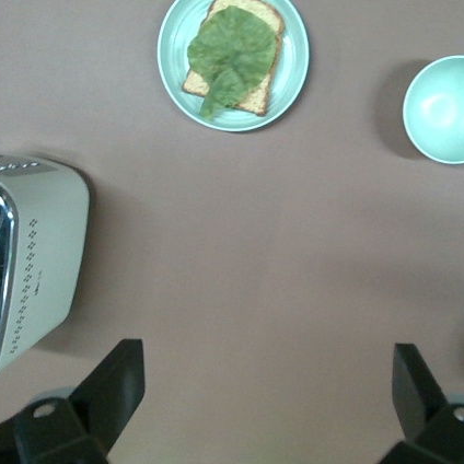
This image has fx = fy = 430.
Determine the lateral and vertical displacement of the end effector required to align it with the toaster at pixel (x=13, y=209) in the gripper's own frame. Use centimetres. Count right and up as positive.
-28.8, 3.4
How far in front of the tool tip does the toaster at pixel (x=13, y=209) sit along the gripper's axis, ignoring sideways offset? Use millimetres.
283
